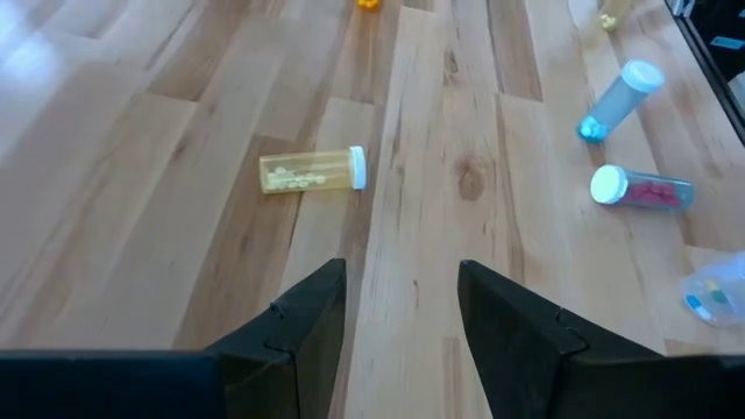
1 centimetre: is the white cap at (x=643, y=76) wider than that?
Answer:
Yes.
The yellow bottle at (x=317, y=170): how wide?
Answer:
Approximately 2.4 centimetres.
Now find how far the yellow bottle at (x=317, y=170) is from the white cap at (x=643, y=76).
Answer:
Approximately 23.3 centimetres.
